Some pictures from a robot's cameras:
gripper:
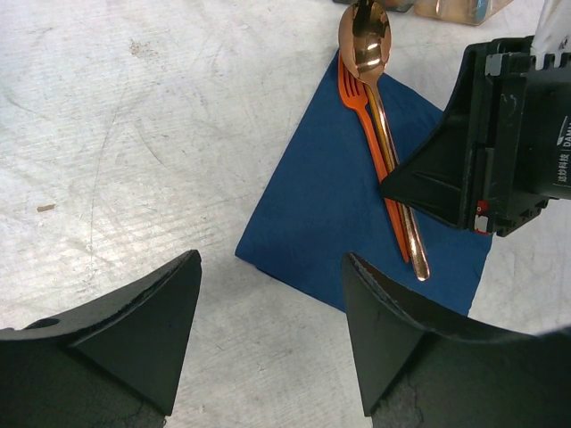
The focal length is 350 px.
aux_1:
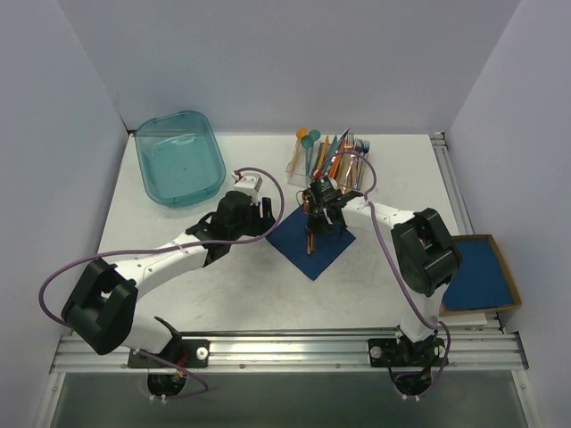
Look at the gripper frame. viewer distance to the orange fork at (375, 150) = 283 mm
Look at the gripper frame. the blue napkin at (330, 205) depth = 276 mm
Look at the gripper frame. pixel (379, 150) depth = 285 mm
